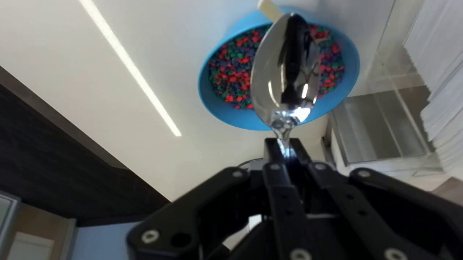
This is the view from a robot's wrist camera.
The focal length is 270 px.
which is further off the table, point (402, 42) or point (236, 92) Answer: Point (236, 92)
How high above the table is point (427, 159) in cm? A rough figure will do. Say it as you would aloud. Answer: Thirteen centimetres
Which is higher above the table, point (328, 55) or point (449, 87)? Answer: Point (449, 87)
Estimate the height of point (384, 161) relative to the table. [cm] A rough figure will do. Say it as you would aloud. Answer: Twelve centimetres
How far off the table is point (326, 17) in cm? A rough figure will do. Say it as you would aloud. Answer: Zero centimetres
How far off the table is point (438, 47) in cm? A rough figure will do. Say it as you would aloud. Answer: Seven centimetres
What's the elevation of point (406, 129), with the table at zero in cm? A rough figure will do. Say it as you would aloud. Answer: Eight centimetres
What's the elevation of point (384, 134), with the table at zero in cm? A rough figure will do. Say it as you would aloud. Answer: Eight centimetres
